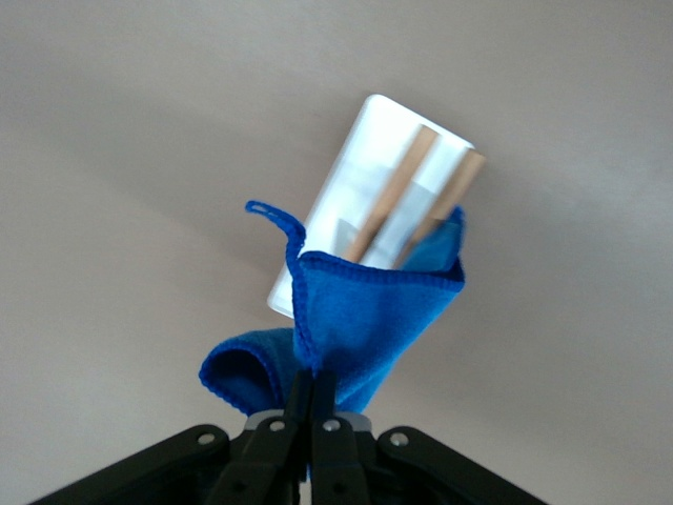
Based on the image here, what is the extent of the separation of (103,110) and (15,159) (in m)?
0.11

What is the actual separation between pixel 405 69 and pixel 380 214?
158 mm

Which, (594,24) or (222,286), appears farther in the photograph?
(222,286)

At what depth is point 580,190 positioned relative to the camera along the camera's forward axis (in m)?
0.39

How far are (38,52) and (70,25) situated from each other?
4.0 centimetres

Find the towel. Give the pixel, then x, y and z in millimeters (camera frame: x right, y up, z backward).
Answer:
(368, 305), at (12, -20, -166)

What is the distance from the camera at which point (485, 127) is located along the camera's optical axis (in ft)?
1.20

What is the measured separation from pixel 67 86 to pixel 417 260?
0.35 m

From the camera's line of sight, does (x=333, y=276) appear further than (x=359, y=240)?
No

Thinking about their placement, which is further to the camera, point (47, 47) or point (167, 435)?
point (167, 435)

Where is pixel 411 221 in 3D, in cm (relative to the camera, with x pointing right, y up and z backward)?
(7.0, 3.5, -39.9)

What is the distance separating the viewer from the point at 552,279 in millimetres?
421

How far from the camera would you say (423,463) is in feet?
0.33

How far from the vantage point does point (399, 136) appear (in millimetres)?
366

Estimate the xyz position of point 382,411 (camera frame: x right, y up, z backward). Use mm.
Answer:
(52, -188, -494)

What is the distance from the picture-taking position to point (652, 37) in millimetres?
336

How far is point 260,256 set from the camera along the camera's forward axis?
0.42 metres

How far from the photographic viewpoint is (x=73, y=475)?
55.4cm
